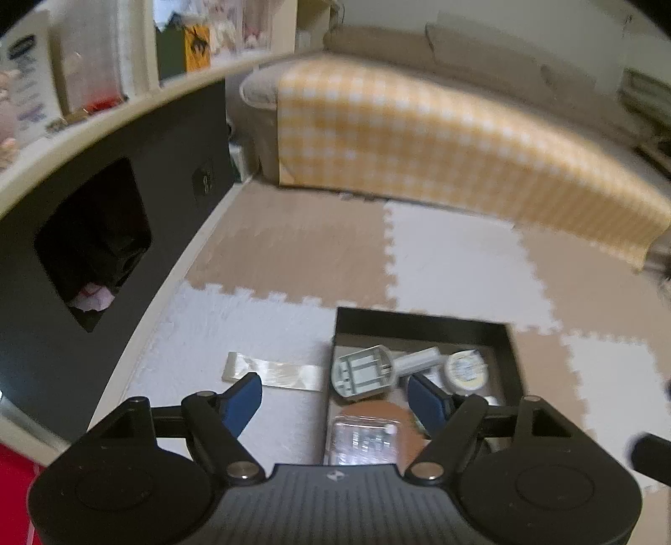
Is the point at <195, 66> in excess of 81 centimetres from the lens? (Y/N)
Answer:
N
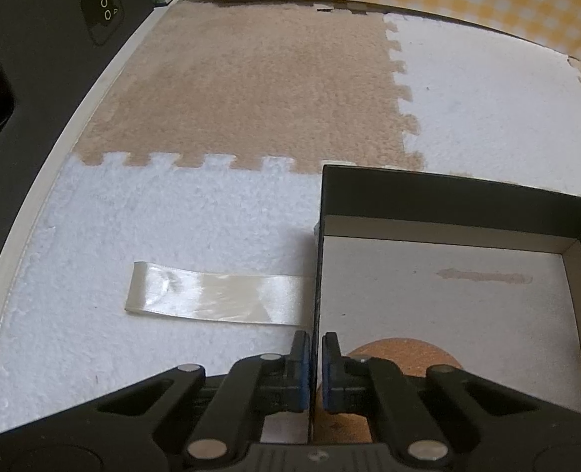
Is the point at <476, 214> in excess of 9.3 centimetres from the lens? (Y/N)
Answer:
Y
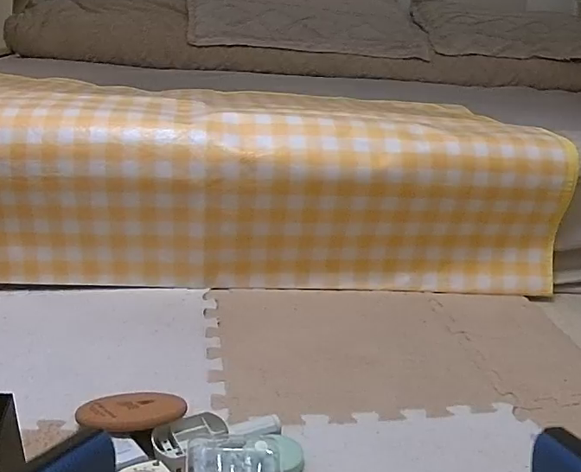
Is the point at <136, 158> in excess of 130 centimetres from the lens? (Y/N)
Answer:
N
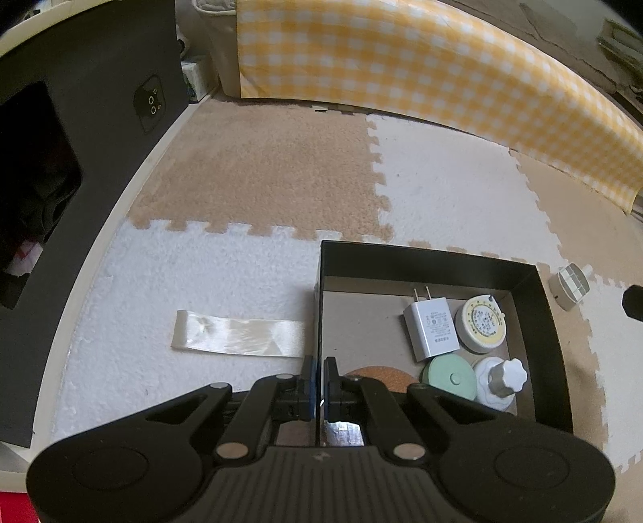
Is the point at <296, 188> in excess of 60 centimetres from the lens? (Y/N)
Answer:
N
